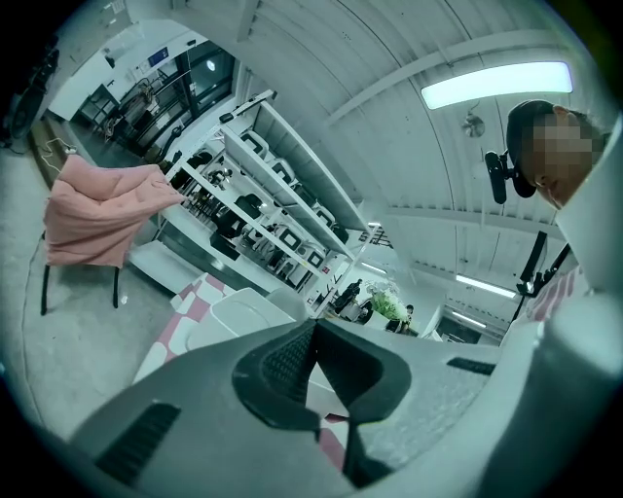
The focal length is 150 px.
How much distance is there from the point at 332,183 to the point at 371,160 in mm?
1221

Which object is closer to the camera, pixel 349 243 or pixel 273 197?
pixel 273 197

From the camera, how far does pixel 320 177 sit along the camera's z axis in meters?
1.55

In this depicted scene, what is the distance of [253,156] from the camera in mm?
1053

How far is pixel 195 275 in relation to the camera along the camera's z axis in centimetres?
139.7

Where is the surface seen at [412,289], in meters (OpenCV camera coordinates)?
(3.218, 1.379, 4.167)

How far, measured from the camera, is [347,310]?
5.24 metres

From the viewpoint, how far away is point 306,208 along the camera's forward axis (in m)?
1.40

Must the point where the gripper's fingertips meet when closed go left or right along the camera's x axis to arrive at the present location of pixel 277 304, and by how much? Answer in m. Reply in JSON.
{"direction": "left", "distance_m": 0.231}

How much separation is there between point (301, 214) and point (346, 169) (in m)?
1.31

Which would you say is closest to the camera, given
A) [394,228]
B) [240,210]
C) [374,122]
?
[240,210]

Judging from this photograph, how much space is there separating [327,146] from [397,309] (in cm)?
258.9

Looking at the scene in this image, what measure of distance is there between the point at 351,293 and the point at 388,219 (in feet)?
10.95

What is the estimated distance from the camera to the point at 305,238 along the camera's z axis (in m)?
1.67

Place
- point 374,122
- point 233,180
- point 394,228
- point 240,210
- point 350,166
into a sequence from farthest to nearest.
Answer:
point 233,180
point 394,228
point 350,166
point 374,122
point 240,210

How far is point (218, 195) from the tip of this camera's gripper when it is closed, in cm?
127.8

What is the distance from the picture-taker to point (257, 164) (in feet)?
3.79

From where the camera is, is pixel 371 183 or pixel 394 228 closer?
pixel 371 183

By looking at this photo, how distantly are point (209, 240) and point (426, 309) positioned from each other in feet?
17.34

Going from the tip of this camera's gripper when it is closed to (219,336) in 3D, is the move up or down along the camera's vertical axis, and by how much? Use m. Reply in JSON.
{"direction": "down", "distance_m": 0.070}

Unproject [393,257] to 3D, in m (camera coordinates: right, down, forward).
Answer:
(2.777, 0.352, 4.704)

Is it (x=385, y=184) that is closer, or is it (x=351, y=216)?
(x=351, y=216)

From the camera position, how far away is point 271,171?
115.8 cm

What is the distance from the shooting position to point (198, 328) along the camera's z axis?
17.3 centimetres

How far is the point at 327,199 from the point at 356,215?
44.7 cm

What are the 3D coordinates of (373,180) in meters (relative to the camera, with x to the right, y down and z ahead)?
(1.107, -1.233, 2.470)

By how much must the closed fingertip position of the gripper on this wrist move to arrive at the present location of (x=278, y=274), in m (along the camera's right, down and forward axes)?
(-1.114, 0.842, 4.519)
